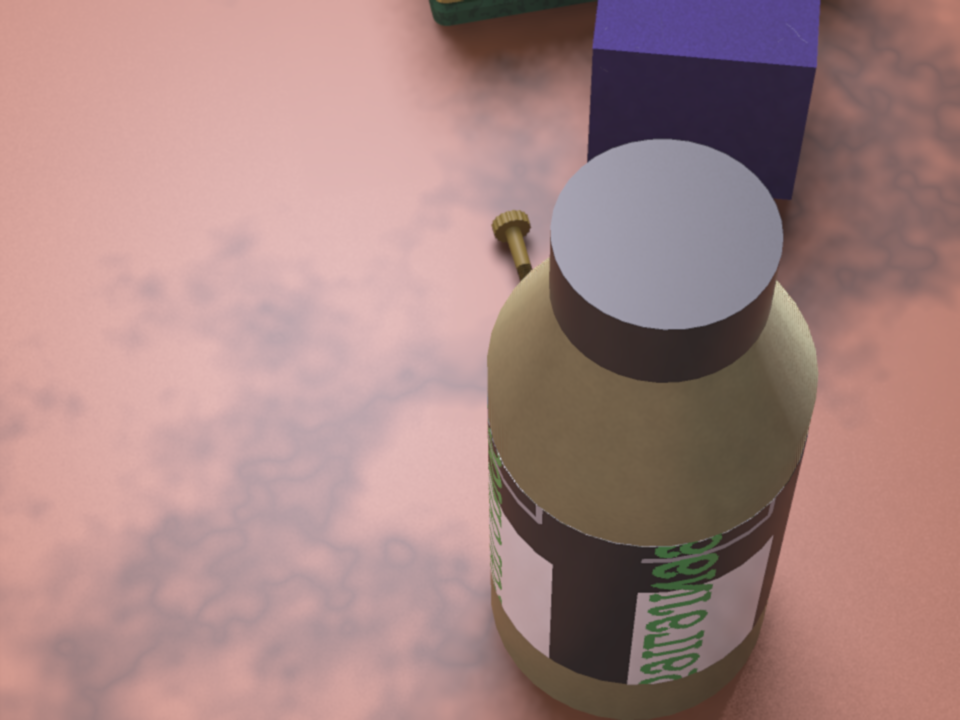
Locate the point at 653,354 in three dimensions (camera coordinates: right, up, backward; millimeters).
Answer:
(22, 1, -275)

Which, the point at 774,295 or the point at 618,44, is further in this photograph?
the point at 618,44

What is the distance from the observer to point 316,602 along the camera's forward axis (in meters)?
0.37

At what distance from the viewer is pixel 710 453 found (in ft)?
0.95

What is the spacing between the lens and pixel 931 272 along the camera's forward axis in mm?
402

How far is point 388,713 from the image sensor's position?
0.36 metres

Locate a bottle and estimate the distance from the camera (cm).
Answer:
[645,433], 28.7 cm

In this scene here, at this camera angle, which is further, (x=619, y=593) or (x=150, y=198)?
(x=150, y=198)

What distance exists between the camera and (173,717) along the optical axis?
1.172 feet

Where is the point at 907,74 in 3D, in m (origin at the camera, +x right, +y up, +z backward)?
(0.085, 0.057, -0.427)

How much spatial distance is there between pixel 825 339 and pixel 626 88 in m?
0.06

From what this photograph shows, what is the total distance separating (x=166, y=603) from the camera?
0.37 meters

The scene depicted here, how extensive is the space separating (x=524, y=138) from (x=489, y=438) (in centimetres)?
11.8

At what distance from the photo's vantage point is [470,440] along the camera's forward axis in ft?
1.26

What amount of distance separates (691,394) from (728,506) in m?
0.02

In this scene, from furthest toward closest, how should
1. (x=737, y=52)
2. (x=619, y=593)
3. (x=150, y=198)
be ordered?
(x=150, y=198) > (x=737, y=52) > (x=619, y=593)

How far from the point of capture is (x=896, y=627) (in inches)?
14.34
